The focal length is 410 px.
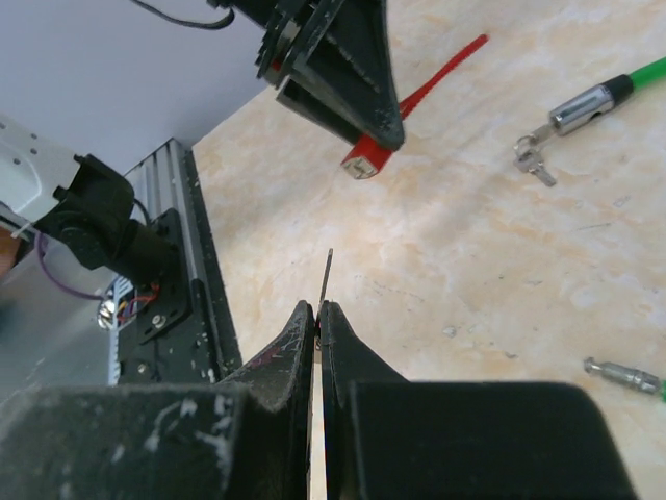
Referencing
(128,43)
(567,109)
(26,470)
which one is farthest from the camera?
(128,43)

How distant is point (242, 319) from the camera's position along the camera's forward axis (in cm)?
39.1

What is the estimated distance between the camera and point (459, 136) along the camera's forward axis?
381mm

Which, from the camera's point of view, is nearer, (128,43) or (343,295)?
(343,295)

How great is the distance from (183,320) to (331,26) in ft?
1.058

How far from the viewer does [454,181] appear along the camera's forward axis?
35.5 cm

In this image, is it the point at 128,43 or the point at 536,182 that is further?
the point at 128,43

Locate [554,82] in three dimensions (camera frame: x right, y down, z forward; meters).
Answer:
(0.197, -0.152, 0.360)

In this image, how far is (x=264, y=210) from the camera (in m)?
0.468

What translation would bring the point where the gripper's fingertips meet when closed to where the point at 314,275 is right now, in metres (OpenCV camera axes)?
(-0.013, 0.000, 0.227)

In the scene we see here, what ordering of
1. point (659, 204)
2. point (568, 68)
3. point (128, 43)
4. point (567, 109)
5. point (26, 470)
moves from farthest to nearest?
point (128, 43)
point (568, 68)
point (567, 109)
point (659, 204)
point (26, 470)

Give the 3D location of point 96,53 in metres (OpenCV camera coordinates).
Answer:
(-0.351, -0.296, 0.599)

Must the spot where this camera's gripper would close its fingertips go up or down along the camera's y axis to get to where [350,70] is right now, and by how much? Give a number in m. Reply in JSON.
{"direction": "up", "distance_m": 0.124}

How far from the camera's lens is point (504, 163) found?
0.340 metres

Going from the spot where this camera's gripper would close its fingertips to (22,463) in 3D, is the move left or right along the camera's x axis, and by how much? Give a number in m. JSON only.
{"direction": "left", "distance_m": 0.019}

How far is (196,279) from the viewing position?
0.460 m

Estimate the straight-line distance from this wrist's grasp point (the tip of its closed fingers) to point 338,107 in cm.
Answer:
13.5

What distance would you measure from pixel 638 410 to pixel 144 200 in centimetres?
63.9

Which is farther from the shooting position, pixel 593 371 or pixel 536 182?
pixel 536 182

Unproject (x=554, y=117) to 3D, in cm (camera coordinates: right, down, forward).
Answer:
(17.4, -10.7, 31.7)

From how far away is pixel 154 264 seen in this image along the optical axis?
1.521ft

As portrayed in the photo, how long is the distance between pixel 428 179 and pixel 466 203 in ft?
0.163

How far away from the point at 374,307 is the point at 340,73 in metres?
0.176

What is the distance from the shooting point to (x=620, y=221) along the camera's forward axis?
0.878ft

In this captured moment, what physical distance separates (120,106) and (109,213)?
1.136 ft

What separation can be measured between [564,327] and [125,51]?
67.8cm

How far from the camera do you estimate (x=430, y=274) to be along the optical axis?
12.50 inches
